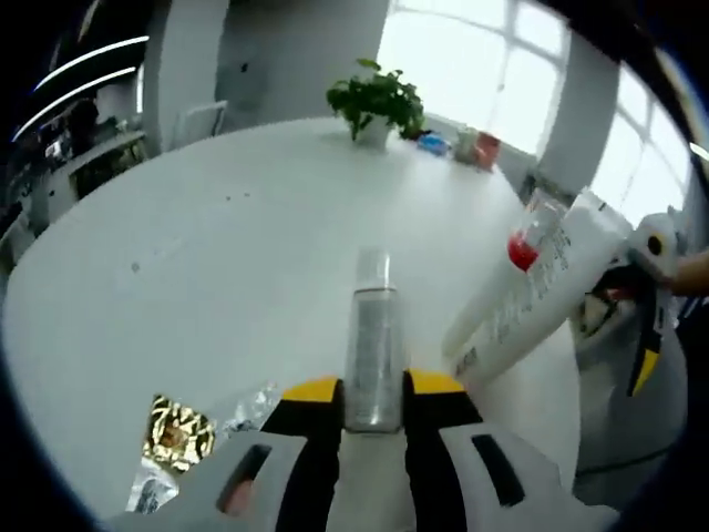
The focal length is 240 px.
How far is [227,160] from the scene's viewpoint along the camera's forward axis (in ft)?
1.665

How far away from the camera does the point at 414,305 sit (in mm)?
255

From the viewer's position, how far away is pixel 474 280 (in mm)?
306

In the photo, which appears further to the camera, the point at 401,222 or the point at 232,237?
the point at 401,222

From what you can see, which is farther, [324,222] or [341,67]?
[341,67]

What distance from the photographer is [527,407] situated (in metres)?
0.167

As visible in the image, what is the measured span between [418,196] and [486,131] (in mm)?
1991

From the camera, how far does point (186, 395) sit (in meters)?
0.132

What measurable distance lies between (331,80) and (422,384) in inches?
105.20

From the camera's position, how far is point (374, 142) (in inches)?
31.13

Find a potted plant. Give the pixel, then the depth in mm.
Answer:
(377, 105), 647 mm

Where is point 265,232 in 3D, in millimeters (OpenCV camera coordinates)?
(-130, -45, 304)

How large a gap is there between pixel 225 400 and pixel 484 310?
0.707ft

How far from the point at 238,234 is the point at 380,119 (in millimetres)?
665

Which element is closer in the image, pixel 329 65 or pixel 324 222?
pixel 324 222

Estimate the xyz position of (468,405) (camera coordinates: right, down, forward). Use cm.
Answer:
(4.1, 5.4, 7.2)

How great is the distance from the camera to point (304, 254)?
11.22 inches

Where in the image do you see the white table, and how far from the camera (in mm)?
(199,255), 248 mm

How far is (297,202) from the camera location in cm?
37.9

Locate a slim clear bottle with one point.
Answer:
(371, 349)
